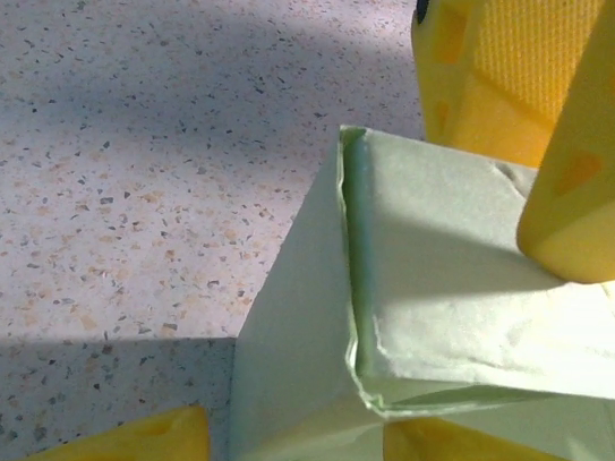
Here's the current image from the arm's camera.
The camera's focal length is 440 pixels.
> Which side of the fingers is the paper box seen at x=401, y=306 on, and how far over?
It comes to 1.2 centimeters right.
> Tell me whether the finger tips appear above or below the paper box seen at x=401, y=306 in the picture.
The finger tips appear below the paper box seen at x=401, y=306 in the picture.
